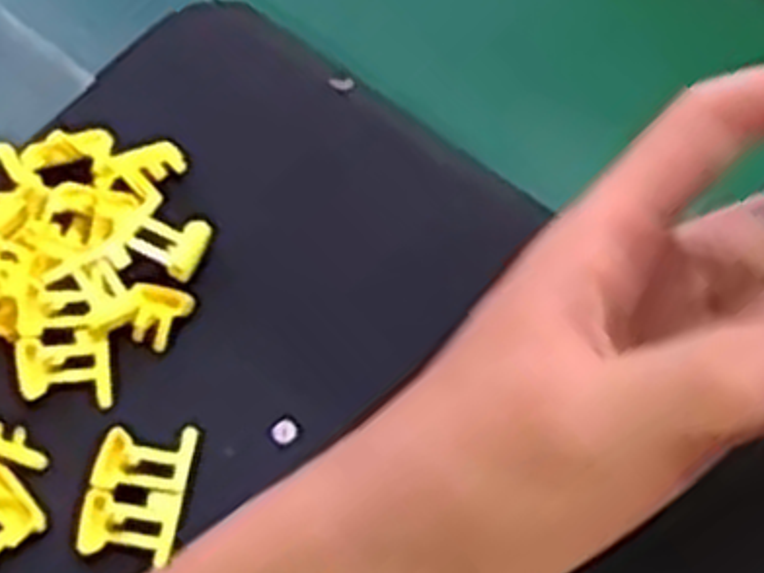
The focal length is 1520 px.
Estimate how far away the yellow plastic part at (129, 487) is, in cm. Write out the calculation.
Endpoints: (188, 425), (155, 567)
True span ~ 4.1 cm
Span in the image = sqrt((188 - 155)**2 + (567 - 425)**2) = 146 px
Distance = focal length * true span / span in the image = 1520 * 4.1 / 146 = 42.7 cm
